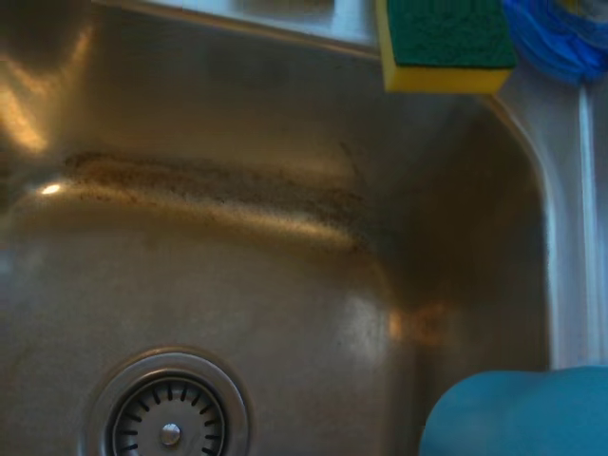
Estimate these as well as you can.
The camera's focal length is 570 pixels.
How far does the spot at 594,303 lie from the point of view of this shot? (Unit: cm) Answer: 26.8 cm
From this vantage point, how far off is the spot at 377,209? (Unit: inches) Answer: 17.0 in
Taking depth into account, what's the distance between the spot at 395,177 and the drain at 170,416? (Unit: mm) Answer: 233 mm
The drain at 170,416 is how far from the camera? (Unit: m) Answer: 0.411 m
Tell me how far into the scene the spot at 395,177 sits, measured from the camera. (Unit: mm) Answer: 390 mm
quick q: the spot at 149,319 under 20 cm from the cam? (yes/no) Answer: no
